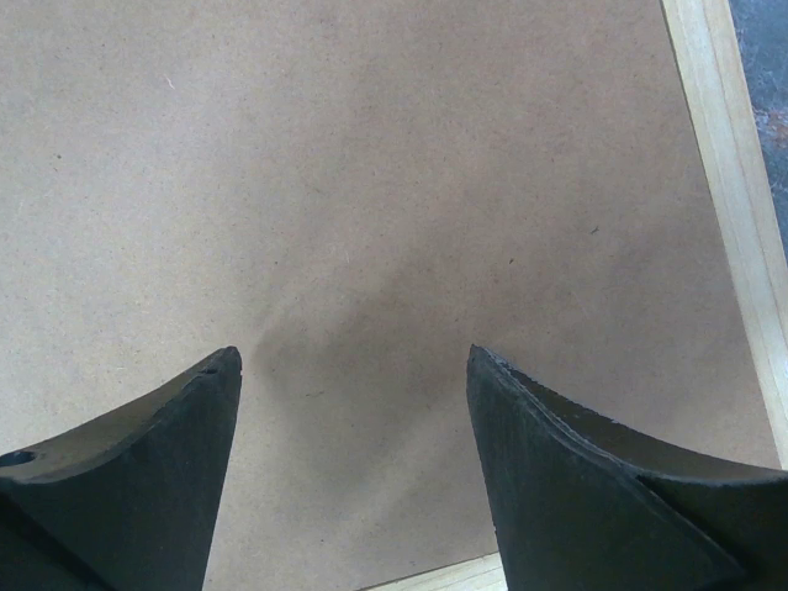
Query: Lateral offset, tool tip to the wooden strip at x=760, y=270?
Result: That's 0.124 m to the right.
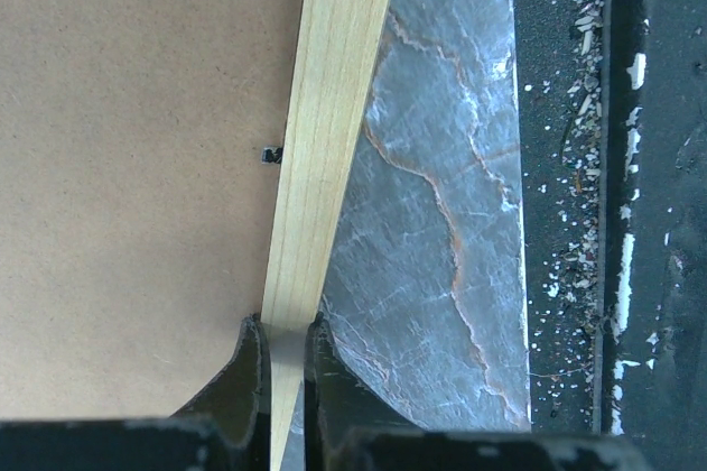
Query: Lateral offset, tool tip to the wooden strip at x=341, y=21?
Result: That's 0.011 m to the right.
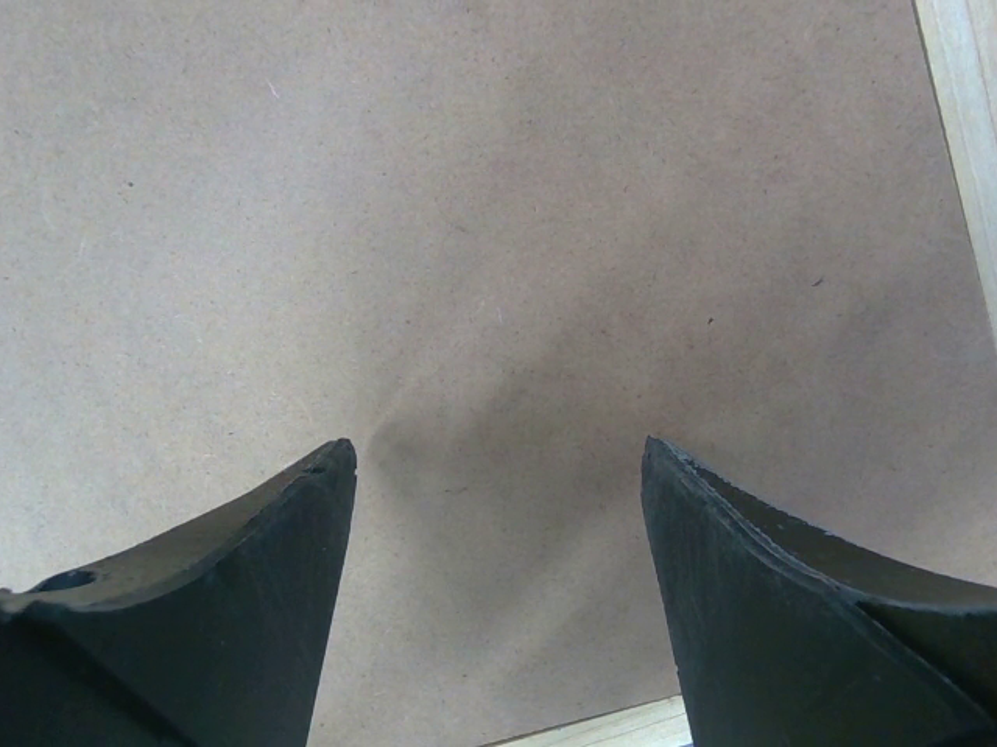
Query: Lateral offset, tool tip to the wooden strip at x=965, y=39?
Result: That's 0.098 m to the right.
